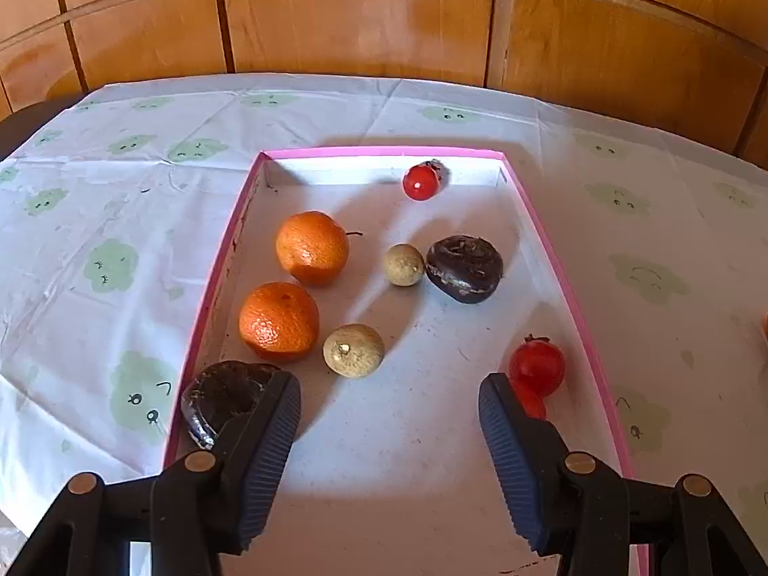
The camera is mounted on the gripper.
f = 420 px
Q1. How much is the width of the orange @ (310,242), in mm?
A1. 41 mm.

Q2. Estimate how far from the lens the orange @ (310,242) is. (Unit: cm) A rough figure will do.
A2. 21 cm.

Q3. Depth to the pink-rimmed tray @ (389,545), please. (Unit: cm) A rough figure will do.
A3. 14 cm.

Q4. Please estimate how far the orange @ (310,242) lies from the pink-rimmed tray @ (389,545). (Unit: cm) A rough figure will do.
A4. 15 cm.

